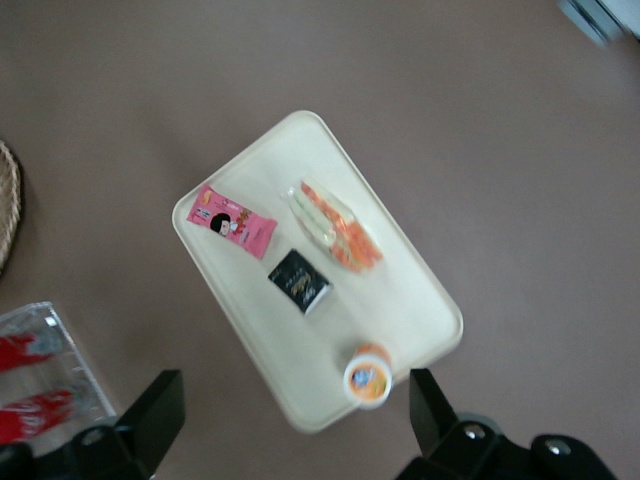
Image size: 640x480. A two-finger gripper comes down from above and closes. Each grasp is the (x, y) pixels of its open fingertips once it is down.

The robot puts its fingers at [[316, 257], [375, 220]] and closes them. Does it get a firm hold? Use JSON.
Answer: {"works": true}

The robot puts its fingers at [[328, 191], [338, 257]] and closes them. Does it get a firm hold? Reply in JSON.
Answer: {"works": false, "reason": "slips"}

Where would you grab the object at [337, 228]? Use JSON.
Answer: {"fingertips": [[310, 243], [353, 202]]}

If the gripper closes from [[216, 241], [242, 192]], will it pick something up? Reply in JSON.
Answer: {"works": true}

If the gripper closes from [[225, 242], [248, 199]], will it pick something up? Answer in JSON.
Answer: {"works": true}

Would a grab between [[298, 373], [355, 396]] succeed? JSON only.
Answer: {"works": false, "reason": "finger_hits_object"}

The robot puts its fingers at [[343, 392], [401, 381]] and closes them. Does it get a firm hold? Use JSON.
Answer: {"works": true}

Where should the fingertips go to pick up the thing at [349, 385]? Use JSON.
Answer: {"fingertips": [[339, 365], [399, 382]]}

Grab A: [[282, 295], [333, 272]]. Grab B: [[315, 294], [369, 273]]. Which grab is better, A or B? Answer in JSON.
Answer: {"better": "A", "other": "finger_hits_object"}

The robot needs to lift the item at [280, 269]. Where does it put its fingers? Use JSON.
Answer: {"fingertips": [[285, 299], [321, 260]]}

